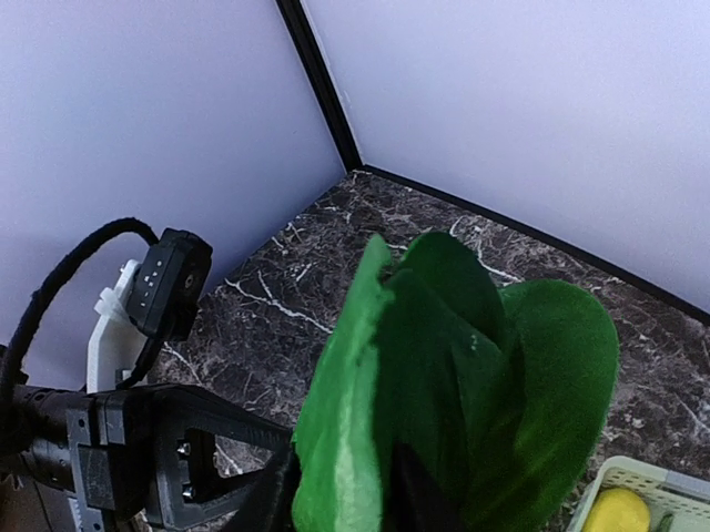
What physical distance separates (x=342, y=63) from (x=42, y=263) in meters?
0.621

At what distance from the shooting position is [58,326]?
52.7 centimetres

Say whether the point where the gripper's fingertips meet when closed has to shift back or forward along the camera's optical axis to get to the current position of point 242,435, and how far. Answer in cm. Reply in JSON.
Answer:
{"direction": "forward", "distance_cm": 5.9}

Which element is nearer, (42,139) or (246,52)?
(42,139)

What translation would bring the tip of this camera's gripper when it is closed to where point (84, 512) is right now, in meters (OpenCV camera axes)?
(-0.106, 0.048, 0.013)

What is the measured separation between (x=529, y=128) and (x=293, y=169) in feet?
1.534

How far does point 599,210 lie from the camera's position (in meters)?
0.426

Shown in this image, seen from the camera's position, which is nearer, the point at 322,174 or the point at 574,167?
the point at 574,167

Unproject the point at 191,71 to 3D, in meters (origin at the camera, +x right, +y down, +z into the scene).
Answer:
(-0.251, -0.319, 0.531)

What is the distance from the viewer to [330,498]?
0.068m

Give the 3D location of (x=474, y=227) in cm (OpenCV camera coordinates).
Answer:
(20.2, -6.1, 56.8)

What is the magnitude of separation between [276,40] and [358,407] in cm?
69.8

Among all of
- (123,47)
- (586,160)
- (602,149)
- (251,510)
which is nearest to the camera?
(251,510)

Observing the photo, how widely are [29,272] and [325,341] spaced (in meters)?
0.493

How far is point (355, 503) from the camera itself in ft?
0.218

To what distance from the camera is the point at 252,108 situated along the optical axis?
2.076 ft

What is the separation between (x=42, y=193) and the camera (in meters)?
0.444

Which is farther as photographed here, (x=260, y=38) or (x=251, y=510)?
(x=260, y=38)

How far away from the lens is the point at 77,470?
110 mm

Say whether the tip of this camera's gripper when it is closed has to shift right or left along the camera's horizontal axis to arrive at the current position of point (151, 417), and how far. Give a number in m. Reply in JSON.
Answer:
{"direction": "left", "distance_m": 0.084}

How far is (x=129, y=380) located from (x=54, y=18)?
1.777 feet

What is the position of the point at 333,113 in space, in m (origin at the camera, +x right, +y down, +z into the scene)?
(-0.023, -0.311, 0.729)

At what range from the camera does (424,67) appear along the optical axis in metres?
0.497

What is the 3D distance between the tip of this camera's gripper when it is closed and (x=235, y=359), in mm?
487

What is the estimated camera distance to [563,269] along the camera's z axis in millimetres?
464

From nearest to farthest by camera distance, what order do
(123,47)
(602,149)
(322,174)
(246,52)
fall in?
(602,149) < (123,47) < (246,52) < (322,174)

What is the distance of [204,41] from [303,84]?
0.722ft
